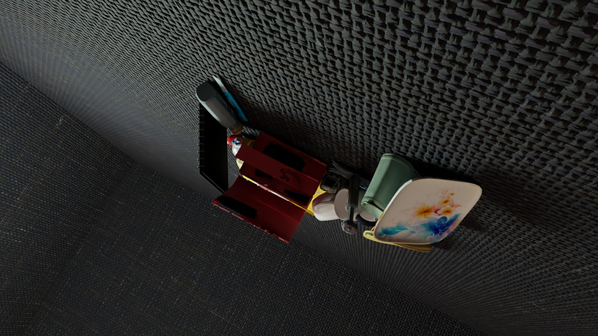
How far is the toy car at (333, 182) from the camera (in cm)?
110.8
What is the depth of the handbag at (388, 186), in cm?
89.2
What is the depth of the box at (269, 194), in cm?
111.3
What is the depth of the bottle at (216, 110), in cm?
106.7
